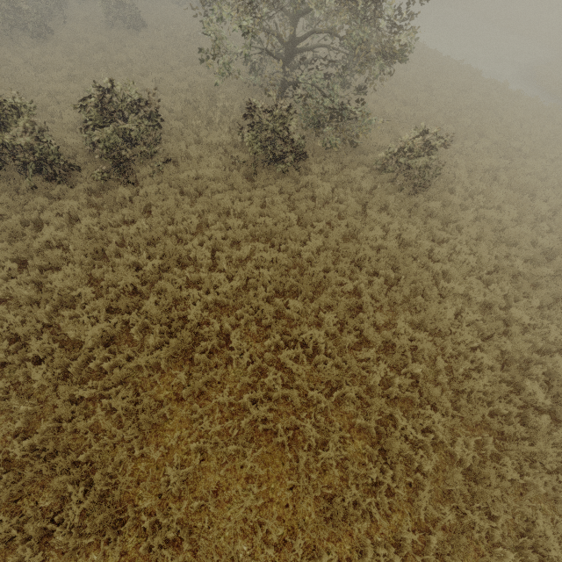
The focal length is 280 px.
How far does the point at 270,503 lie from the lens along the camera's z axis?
542 centimetres

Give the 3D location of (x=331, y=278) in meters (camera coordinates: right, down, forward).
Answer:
(1.54, -0.07, 8.56)

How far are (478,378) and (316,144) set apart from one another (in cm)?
1106

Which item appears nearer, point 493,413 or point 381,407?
point 381,407

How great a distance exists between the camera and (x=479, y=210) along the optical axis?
37.1ft

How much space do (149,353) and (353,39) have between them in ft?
40.6

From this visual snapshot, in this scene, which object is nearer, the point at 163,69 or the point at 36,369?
the point at 36,369

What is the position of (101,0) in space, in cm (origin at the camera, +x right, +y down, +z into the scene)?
(-1216, -1900, 1903)

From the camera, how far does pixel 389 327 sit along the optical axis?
8.09 metres

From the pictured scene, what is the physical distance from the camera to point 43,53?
16.1m

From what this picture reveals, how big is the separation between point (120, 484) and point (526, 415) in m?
9.14

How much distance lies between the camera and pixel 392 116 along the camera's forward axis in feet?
53.4

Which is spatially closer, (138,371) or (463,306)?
(138,371)

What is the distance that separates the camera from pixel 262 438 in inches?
238

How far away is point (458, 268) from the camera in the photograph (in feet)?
31.2

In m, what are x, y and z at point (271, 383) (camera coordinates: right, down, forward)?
(-0.21, 2.37, 6.51)

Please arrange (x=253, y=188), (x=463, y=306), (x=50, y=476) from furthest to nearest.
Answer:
(x=253, y=188)
(x=463, y=306)
(x=50, y=476)

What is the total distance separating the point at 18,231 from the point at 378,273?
36.6ft

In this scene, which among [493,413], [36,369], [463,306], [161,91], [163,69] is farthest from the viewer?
[163,69]

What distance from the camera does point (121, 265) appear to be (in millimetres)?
8031

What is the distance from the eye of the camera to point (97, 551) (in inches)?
189

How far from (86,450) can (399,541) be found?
6.24m
